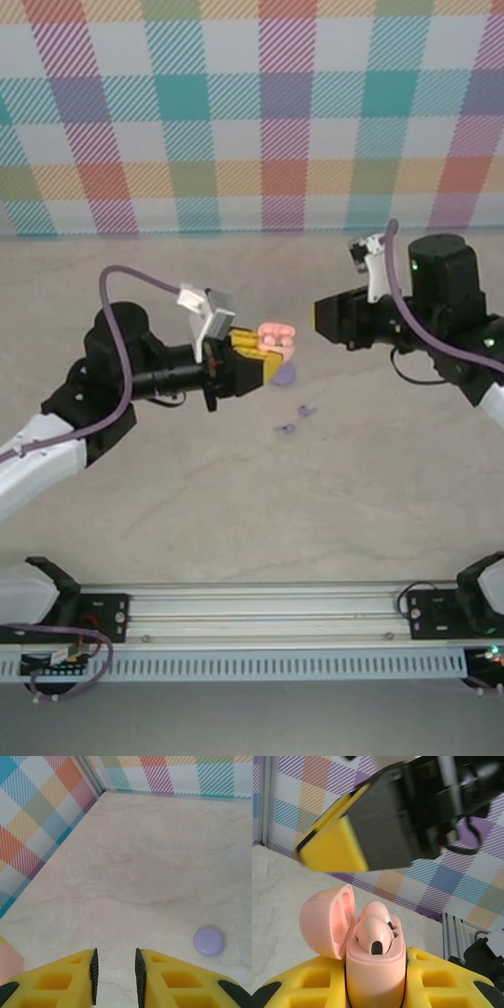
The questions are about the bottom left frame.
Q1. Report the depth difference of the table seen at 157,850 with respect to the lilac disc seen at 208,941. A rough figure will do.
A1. By about 18 cm.

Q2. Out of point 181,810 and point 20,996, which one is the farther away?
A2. Looks like point 181,810.

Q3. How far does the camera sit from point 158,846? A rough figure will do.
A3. Maybe 54 cm.

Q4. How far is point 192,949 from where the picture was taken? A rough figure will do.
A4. 38 cm from the camera.

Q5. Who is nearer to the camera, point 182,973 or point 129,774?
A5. Should be point 182,973.

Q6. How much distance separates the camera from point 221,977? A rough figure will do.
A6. Somewhere near 7 cm.

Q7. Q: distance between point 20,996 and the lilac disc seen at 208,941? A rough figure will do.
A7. The distance is about 36 cm.

